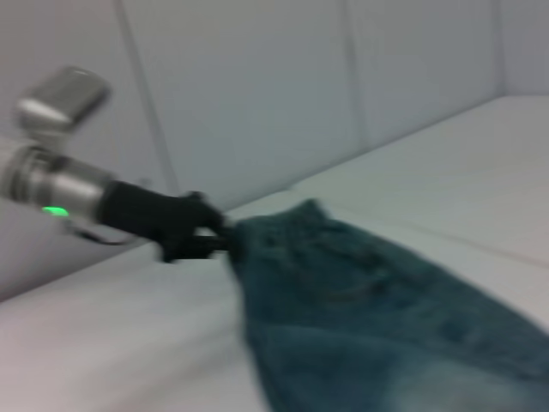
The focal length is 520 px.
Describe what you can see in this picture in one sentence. A blurry view shows a robot arm with a black gripper holding up a piece of dark blue-green fabric over a white surface, with pale panels behind it.
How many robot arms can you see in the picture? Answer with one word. One
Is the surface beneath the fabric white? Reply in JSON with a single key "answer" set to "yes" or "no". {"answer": "yes"}
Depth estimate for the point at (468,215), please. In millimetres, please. roughly 644mm
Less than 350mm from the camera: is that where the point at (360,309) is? no
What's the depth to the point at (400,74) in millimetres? roughly 988mm
